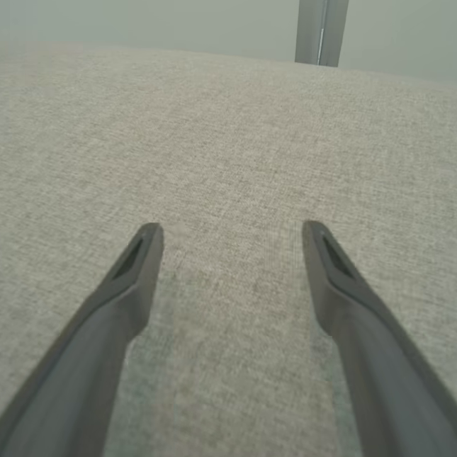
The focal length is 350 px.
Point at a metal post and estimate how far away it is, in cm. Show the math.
Position in the image: (325, 7)
Edges: (299, 3), (346, 9)
Size in the image = sqrt((346 - 299)^2 + (9 - 3)^2) = 47 px
True size: about 7.1 cm
Depth = focal length * true size / size in the image = 350 * 7.1 / 47 = 52.9 cm
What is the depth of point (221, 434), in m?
0.084
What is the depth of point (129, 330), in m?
0.083
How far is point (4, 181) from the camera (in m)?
0.165
